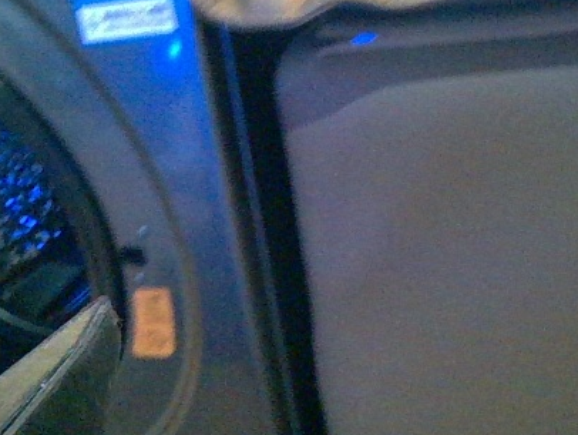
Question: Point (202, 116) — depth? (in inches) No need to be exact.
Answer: 13 in.

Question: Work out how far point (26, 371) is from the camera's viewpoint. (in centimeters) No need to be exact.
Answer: 8 cm.

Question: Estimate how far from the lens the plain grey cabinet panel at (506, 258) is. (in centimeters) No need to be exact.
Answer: 32 cm.

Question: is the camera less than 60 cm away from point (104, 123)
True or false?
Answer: True.

